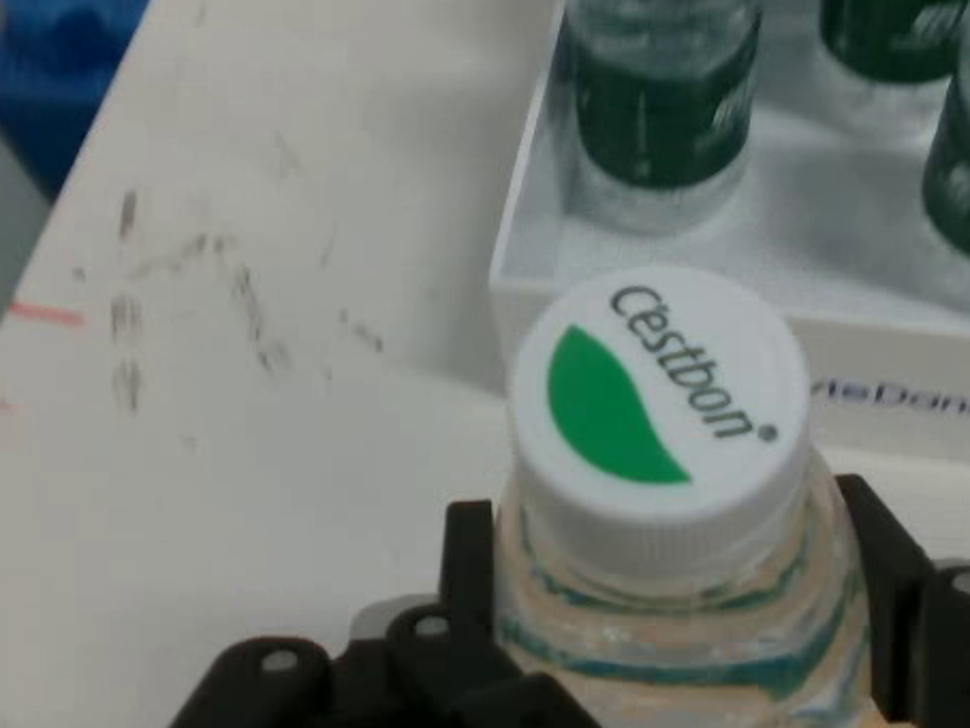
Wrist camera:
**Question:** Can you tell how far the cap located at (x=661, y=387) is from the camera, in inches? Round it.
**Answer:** about 6 inches

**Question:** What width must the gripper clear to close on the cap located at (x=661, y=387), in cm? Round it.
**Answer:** about 3 centimeters

